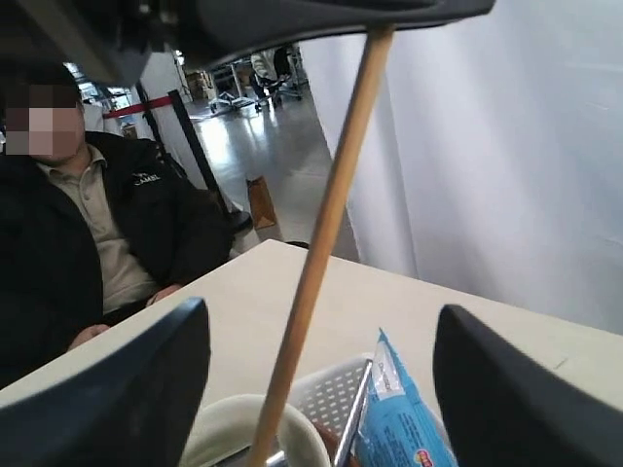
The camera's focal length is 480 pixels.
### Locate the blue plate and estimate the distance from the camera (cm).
I can't tell, because I don't see any blue plate.

### how far between the seated person located at (78, 225) and the spot at pixel (266, 137)
About 334.8cm, straight-line.

### Tell me the distance from the viewpoint to the basket located at (335, 395).
That's 41.7cm.

